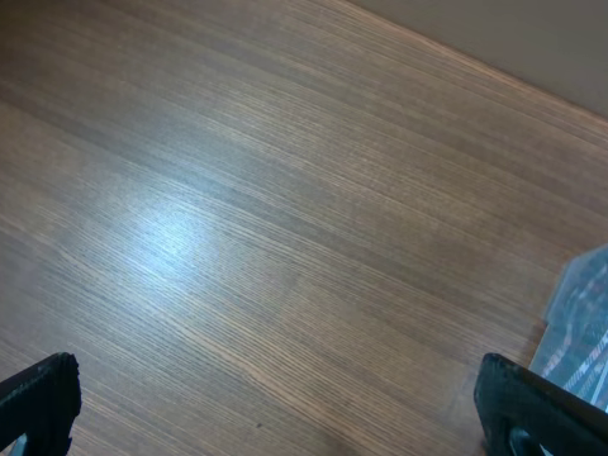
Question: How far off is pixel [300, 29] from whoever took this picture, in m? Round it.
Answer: 0.44 meters

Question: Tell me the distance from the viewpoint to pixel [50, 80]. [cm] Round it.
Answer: 41 centimeters

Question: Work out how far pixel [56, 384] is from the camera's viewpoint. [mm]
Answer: 83 millimeters

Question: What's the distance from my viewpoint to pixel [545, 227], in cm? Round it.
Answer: 39 centimeters

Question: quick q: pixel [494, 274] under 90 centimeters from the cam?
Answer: yes

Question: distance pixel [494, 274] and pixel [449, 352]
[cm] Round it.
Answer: 8 centimeters

